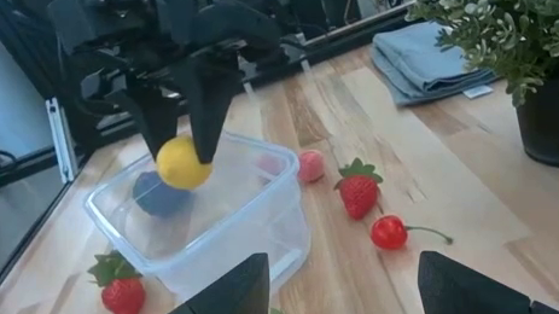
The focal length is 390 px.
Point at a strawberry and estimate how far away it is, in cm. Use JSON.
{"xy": [359, 190], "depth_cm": 31.3}
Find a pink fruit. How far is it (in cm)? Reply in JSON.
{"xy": [310, 158], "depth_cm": 38.1}
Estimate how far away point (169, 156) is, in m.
0.300
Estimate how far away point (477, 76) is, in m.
0.424
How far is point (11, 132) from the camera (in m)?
3.756
